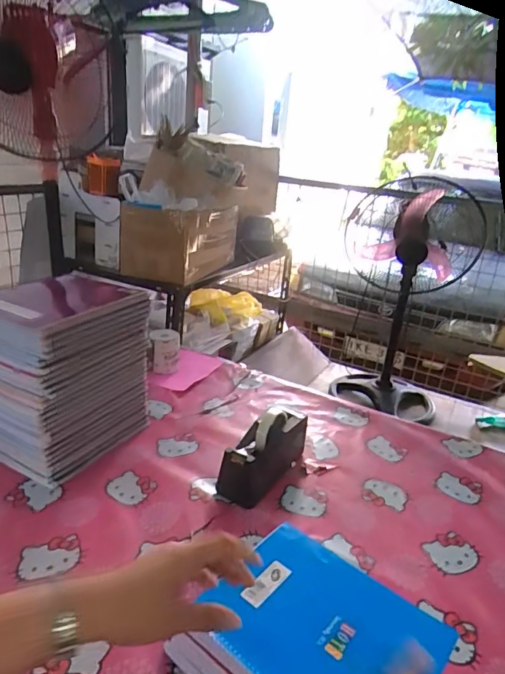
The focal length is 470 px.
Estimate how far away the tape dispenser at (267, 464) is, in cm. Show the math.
Endpoints: (301, 414), (222, 499)
Real span ~ 21.6 cm
Span in pixels = sqrt((301 - 222)**2 + (499 - 414)**2) = 116 px
Depth = focal length * real span / span in pixels = 470 * 21.6 / 116 = 87.5 cm
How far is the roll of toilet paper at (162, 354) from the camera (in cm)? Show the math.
Endpoints: (164, 328), (167, 375)
Real span ~ 12.0 cm
Span in pixels = sqrt((167 - 164)**2 + (375 - 328)**2) = 47 px
Depth = focal length * real span / span in pixels = 470 * 12.0 / 47 = 120.0 cm
